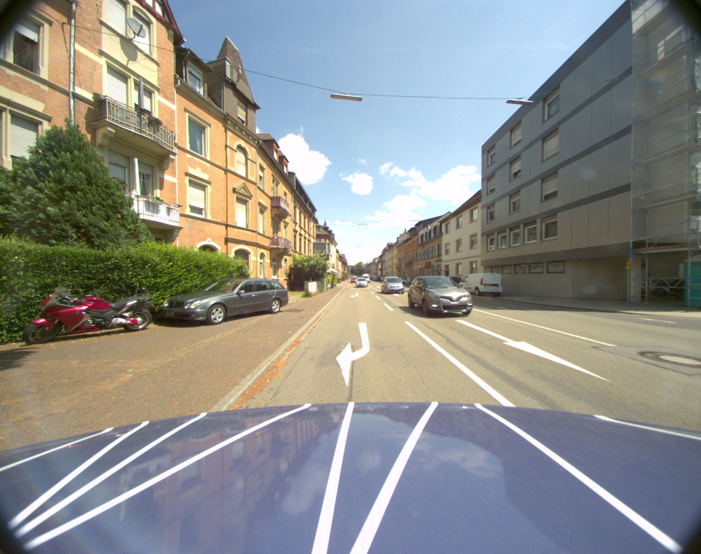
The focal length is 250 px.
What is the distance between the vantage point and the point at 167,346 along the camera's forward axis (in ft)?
18.8

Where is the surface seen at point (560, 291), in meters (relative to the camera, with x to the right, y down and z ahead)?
(13.71, 0.75, 16.19)

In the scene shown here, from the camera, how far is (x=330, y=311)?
499 inches

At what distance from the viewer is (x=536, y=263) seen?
60.3 feet

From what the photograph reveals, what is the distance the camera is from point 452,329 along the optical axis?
24.8ft

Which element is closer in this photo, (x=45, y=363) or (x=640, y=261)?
(x=45, y=363)

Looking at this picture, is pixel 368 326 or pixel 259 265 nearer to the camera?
pixel 368 326

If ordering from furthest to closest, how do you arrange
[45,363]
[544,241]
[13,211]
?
[544,241], [13,211], [45,363]

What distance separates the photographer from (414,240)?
5674 centimetres

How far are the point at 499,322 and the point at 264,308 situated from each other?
8537mm

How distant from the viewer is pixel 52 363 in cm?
450

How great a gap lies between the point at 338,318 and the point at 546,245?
1564cm

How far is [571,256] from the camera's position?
15.0 m

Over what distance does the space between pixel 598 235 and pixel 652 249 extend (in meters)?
2.12

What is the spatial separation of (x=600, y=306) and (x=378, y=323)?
11.3 meters

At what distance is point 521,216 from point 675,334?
1481 cm

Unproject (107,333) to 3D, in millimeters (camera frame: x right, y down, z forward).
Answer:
(-5990, 1323, 6041)

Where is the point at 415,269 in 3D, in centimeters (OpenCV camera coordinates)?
(1436, -239, 5568)

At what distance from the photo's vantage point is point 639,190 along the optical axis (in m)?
11.1

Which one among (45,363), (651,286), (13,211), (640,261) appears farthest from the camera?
(640,261)

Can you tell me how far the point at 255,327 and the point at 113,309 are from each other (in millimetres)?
3488

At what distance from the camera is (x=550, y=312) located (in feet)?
35.4

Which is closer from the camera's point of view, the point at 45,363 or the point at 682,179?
the point at 45,363
